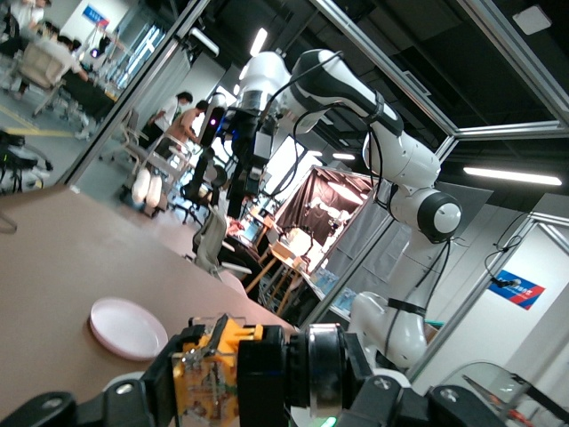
**Question:** Checking: how far is the surface at (x=97, y=239) from my camera right now, in cm?
**Answer:** 111.5

**Question:** how far between the surface at (x=238, y=414) and the surface at (x=382, y=136)
Give it in cm.
**Answer:** 70.7

**Question:** So how far away from us is the surface at (x=140, y=251) in this picture, in cm?
**Answer:** 126.4

**Question:** Need the farther of the surface at (x=238, y=414) and the surface at (x=414, y=312) from the camera.
**Answer:** surface at (x=414, y=312)

**Question:** The surface at (x=382, y=136) or the surface at (x=363, y=356), which one's closer?
**Answer:** surface at (x=363, y=356)

**Question:** How far is the surface at (x=134, y=317) from me, looking through this camera, in cm?
**Answer:** 84.7

